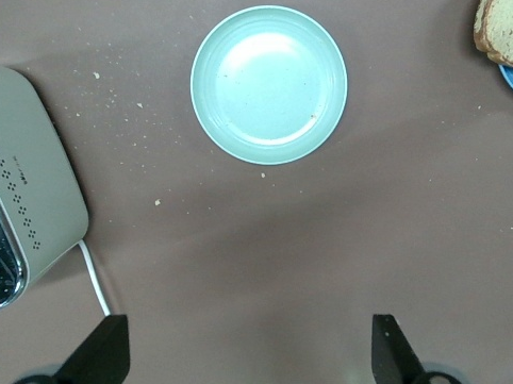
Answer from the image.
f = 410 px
The lateral move that lines the hand up with the toaster at column 11, row 213 is 250 mm to the left.
Only counting the approach direction, the toaster at column 11, row 213 is forward of the fingertip plane by 234 mm.
